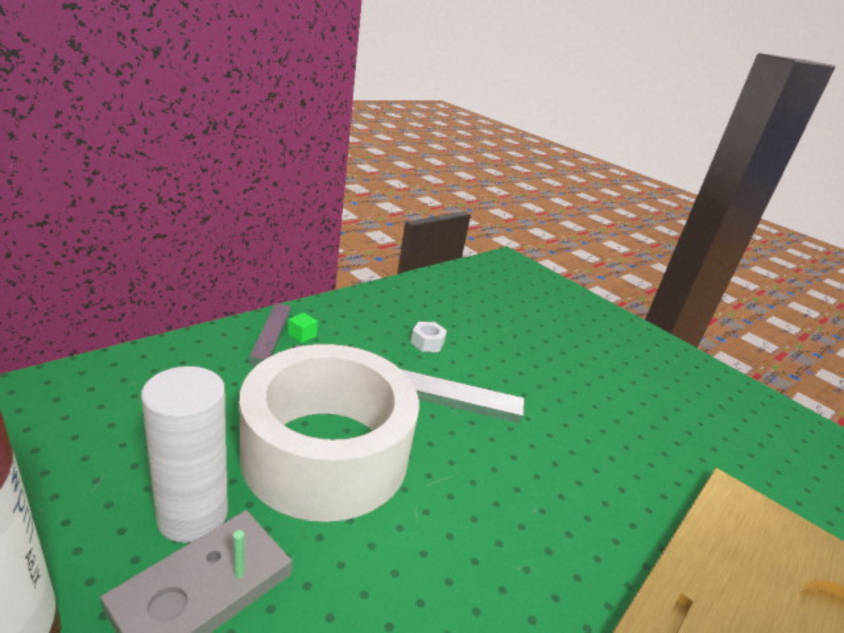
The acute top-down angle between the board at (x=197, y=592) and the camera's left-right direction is 47 deg.
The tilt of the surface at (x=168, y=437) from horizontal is 90 deg.
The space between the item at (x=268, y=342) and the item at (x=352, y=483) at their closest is 4.6cm.
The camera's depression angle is 31 deg.
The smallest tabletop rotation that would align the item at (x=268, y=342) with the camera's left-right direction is 89 deg.
